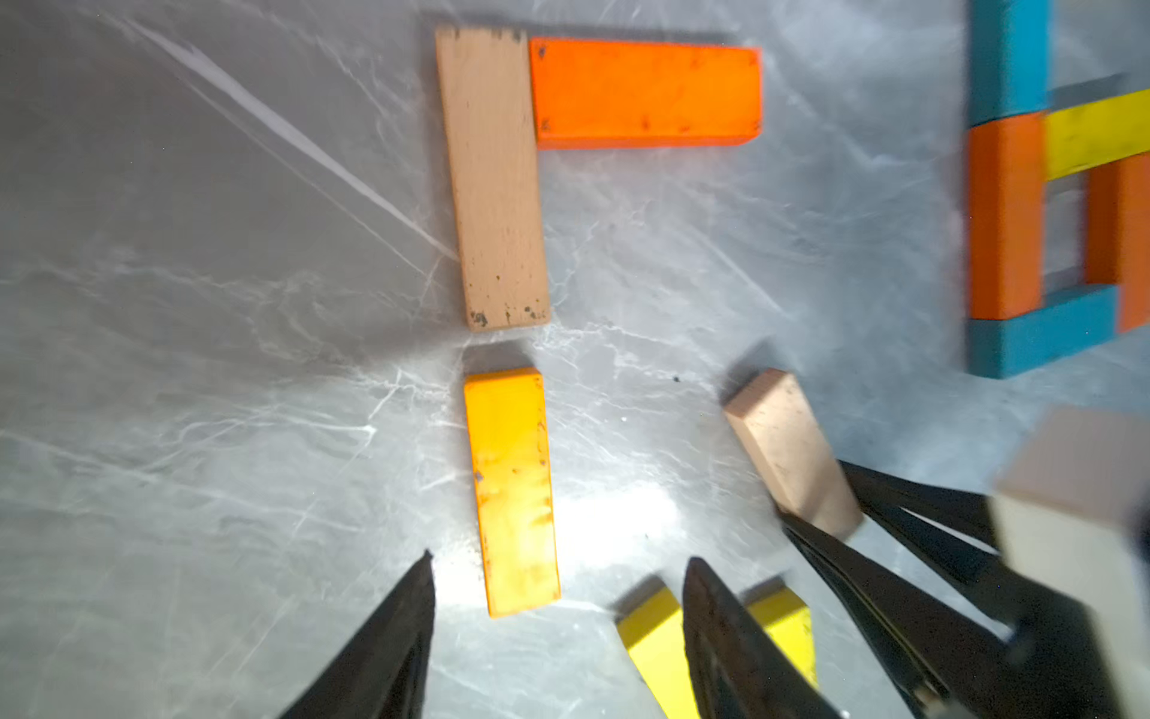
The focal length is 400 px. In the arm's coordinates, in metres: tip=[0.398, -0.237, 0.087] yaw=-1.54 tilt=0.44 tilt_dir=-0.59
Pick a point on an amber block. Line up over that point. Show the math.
Amber block: at (510, 492)
Spot straight below the gripper: (523, 482)
Error right in the picture ≈ -0.005 m
Error up in the picture ≈ -0.003 m
Picture right, in the arm's axes = (cos(yaw), sin(yaw)) = (cos(-1.54), sin(-1.54)) = (0.031, -1.000)
Picture up, in the arm's axes = (-sin(yaw), cos(yaw)) = (1.000, 0.031)
Move = error right * picture right + error up * picture up = -0.005 * (0.031, -1.000) + (-0.003) * (1.000, 0.031) = (-0.003, 0.005) m
Goal = tip + move = (0.398, -0.237) + (-0.003, 0.005) = (0.395, -0.232) m
Length of the move = sqrt((-0.003)^2 + 0.005^2) = 0.006 m
Lined up before moving (within 0.02 m)? 0.006 < 0.02, so yes
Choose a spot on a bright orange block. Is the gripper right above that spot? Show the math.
Bright orange block: at (645, 94)
Spot straight below the gripper: (523, 482)
Error right in the picture ≈ 0.045 m
Error up in the picture ≈ 0.130 m
Picture right, in the arm's axes = (cos(yaw), sin(yaw)) = (cos(-1.54), sin(-1.54)) = (0.031, -1.000)
Picture up, in the arm's axes = (-sin(yaw), cos(yaw)) = (1.000, 0.031)
Move = error right * picture right + error up * picture up = 0.045 * (0.031, -1.000) + 0.130 * (1.000, 0.031) = (0.131, -0.041) m
Goal = tip + move = (0.398, -0.237) + (0.131, -0.041) = (0.529, -0.278) m
Length of the move = sqrt(0.131^2 + (-0.041)^2) = 0.137 m
Lined up (within 0.02 m)? 0.137 >= 0.02, so no
